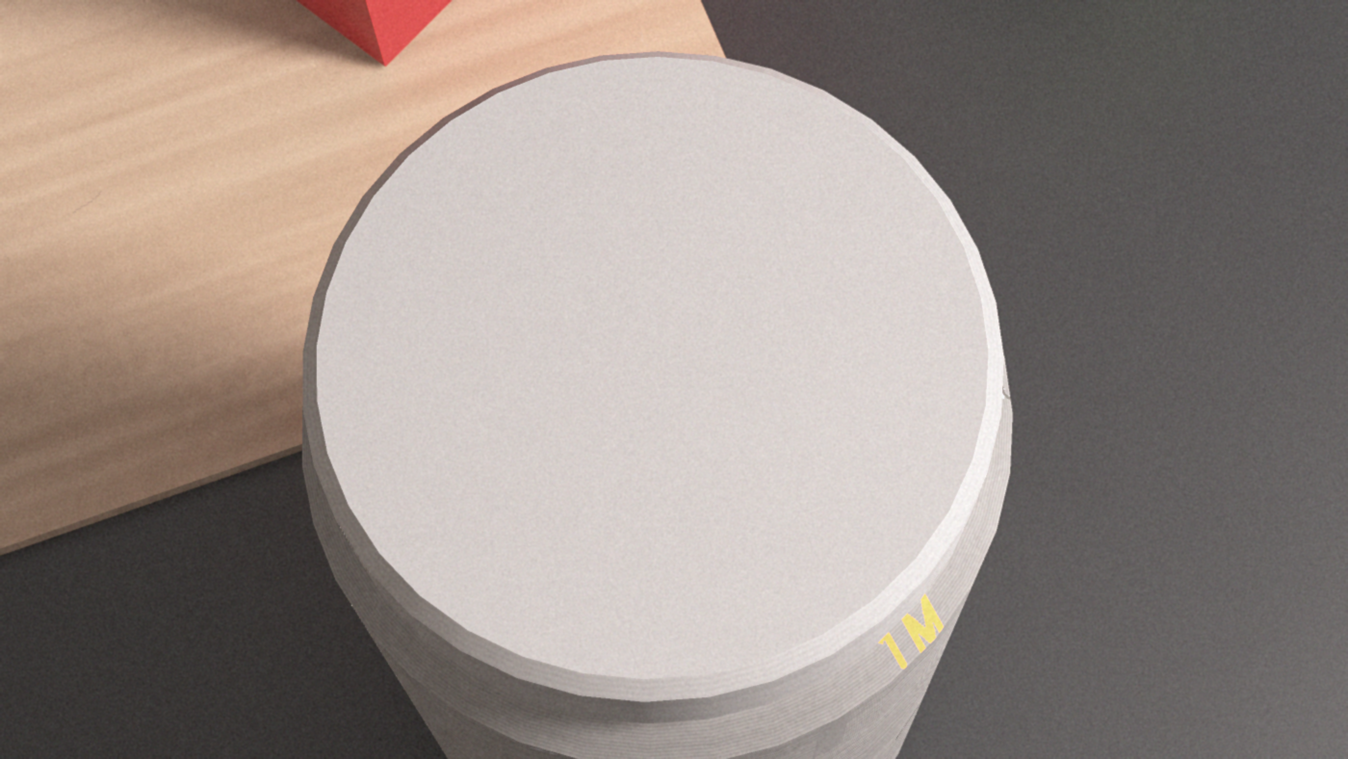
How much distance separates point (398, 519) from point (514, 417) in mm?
17

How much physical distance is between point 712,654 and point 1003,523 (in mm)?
148

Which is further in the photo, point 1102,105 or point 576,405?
point 1102,105

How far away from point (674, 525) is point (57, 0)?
0.230m

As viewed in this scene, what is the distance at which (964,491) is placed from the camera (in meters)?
0.221

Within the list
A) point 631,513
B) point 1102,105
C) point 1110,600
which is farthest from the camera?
point 1102,105

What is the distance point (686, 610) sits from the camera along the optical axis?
21.6 centimetres

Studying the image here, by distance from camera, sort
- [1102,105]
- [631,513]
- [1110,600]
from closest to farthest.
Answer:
[631,513] → [1110,600] → [1102,105]

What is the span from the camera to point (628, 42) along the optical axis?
1.266 feet

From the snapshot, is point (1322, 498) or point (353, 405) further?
point (1322, 498)

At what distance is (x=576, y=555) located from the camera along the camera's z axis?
218 millimetres

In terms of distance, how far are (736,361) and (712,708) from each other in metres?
0.039

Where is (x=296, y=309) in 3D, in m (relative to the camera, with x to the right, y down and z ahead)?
(-0.070, -0.013, 0.366)

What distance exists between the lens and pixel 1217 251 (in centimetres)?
37.0

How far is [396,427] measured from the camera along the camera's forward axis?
224mm

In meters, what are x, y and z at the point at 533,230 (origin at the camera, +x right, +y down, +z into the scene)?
(-0.016, -0.017, 0.233)

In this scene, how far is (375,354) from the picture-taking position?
0.228 m

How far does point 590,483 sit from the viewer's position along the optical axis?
0.726 ft

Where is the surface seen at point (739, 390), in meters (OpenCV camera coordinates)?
(0.007, 0.001, 0.225)

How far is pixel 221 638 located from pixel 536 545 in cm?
14.5

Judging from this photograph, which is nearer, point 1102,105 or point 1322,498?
point 1322,498

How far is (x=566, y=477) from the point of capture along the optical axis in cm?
22.2
